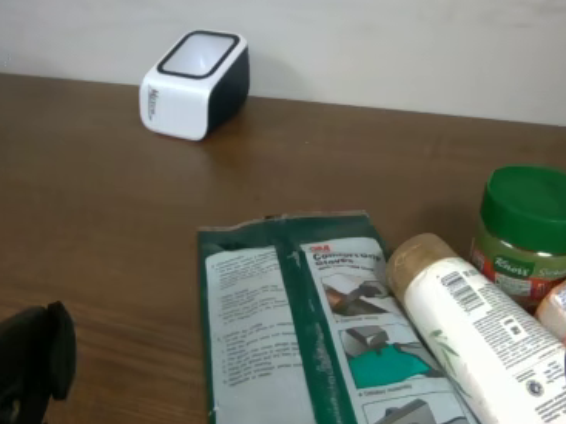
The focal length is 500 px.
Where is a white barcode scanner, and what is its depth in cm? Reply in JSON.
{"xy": [196, 82], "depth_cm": 52.6}
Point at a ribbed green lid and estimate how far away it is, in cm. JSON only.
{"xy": [539, 212], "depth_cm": 28.6}
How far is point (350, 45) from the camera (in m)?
0.604
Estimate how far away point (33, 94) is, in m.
0.669
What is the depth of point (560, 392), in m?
0.236
